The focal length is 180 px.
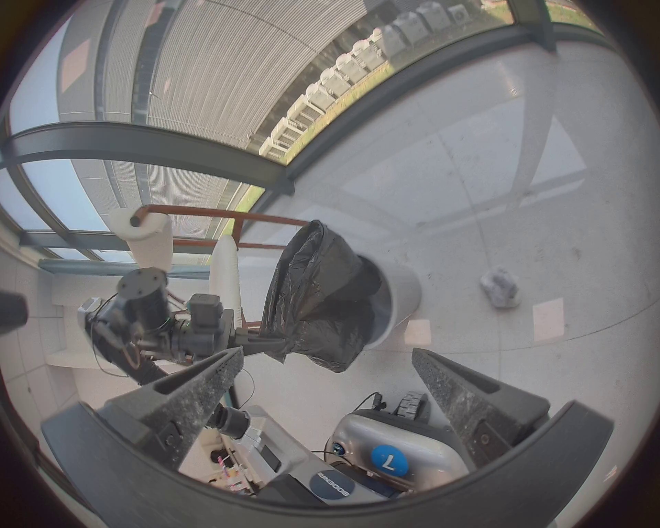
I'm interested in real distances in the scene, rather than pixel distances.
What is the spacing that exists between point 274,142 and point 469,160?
2.890ft

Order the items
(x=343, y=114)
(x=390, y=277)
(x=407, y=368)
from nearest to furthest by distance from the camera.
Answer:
(x=390, y=277) < (x=407, y=368) < (x=343, y=114)

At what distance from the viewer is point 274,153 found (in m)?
0.89

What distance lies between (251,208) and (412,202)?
1270 mm

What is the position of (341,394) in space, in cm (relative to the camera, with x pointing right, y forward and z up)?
(5.8, 71.2, -59.7)

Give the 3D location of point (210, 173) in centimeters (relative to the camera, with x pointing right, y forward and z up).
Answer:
(-58.0, 72.0, 45.0)

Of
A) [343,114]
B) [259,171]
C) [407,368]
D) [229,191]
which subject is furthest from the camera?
[229,191]

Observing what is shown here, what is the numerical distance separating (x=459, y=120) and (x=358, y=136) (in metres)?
0.42

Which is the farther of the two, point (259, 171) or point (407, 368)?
point (259, 171)

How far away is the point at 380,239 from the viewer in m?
0.61

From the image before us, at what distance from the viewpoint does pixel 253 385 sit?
1.54 metres

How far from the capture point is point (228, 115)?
590mm

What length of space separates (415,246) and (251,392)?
2133mm

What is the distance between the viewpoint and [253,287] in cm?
141.5

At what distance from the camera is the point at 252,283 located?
1428mm

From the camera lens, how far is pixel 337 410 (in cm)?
72.6

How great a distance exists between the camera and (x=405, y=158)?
21.05 inches

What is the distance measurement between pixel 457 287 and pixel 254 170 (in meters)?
1.03

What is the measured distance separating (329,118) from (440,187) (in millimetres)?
615

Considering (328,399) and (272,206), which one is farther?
(272,206)

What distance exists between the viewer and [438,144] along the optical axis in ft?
1.47

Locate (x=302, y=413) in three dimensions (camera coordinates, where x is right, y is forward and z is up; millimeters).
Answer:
(-169, 933, -953)

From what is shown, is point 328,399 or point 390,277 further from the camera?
point 328,399
